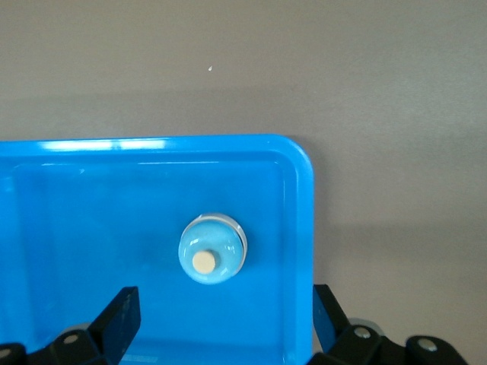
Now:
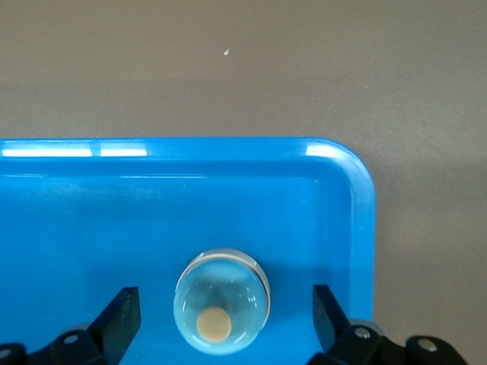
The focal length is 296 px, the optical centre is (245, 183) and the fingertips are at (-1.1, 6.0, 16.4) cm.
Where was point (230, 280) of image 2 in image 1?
[215, 234]
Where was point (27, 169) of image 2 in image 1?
[71, 160]
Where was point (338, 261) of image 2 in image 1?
[290, 224]
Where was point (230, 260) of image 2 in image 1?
[217, 221]
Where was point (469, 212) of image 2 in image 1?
[391, 184]
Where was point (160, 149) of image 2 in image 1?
[165, 144]
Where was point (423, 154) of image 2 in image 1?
[357, 142]
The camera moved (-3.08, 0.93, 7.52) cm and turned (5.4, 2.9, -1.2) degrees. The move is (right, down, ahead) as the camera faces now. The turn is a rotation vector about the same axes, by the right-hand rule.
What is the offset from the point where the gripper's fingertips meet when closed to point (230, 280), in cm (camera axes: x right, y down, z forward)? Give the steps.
Same point in image 1: (215, 234)
Lens distortion: small
With the camera's turn undone = (215, 234) rotated by (-5.4, -2.9, 1.2) degrees = (198, 263)
Disparity in x = 198 - 230 = -32 px
Pixels from centre = 198 - 245 = -47 px
Depth = (focal length * move right - pixels from centre * move ahead) / disparity = (296 * (-3.08) - (-47) * 7.52) / (-32) = (-911.68 - (-353.44)) / (-32) = -558.24 / (-32) = 17.4 cm
Right of the camera = (x - centre x) * depth / focal length = (230 - 245) * 17.4 / 296 = -0.9 cm
Down from the camera = (y - centre y) * depth / focal length = (280 - 183) * 17.4 / 296 = 5.7 cm
Offset = (right, down, depth) - fingertips = (-0.9, 5.7, 17.4) - (-1.1, 6.0, 16.4) = (0.2, -0.3, 1.0) cm
Between the fingers? maybe
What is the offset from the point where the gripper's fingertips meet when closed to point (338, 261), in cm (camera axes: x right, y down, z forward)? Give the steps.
Same point in image 1: (290, 224)
Lens distortion: small
With the camera's turn undone = (290, 224) rotated by (-5.4, -2.9, 1.2) degrees = (274, 253)
Disparity in x = 274 - 338 = -64 px
Pixels from centre = 274 - 245 = 29 px
Depth = (focal length * move right - pixels from centre * move ahead) / disparity = (296 * (-3.08) - 29 * 7.52) / (-64) = (-911.68 - 218.08) / (-64) = -1129.76 / (-64) = 17.7 cm
Right of the camera = (x - centre x) * depth / focal length = (338 - 245) * 17.7 / 296 = 5.6 cm
Down from the camera = (y - centre y) * depth / focal length = (261 - 183) * 17.7 / 296 = 4.7 cm
Offset = (right, down, depth) - fingertips = (5.6, 4.7, 17.7) - (-1.1, 6.0, 16.4) = (6.7, -1.3, 1.3) cm
Between the fingers? no
